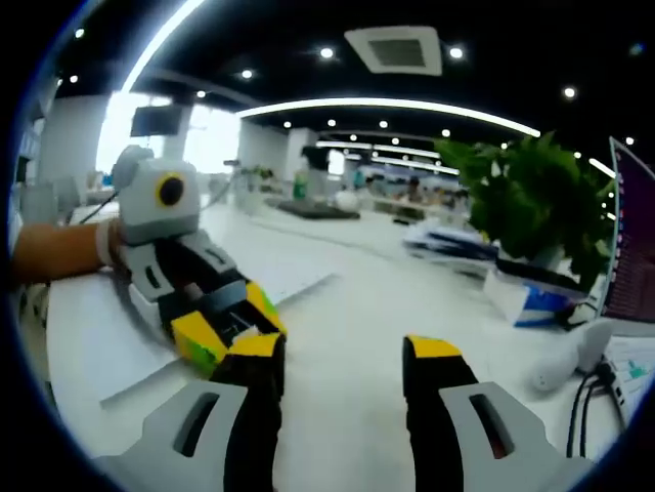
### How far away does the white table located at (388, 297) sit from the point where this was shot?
roughly 23.9 centimeters

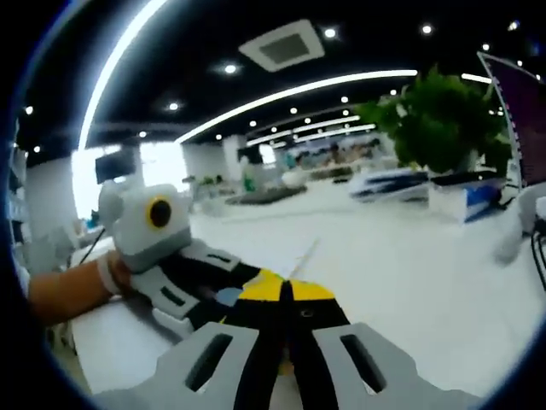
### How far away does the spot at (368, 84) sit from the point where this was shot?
roughly 364.2 centimeters

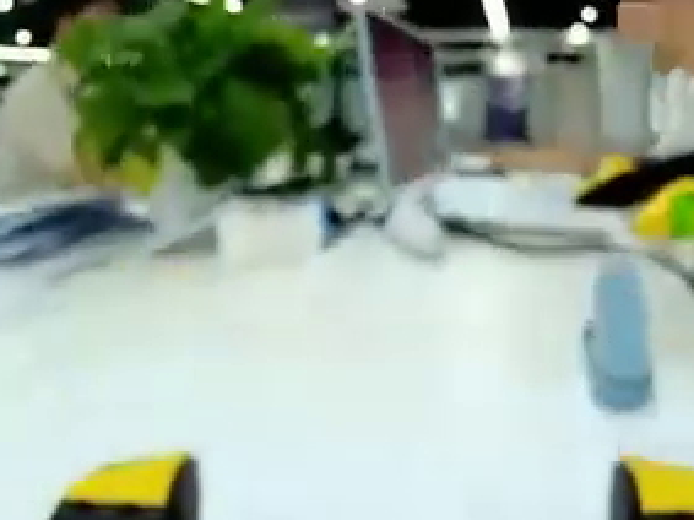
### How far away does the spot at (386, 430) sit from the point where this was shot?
roughly 20.2 centimeters

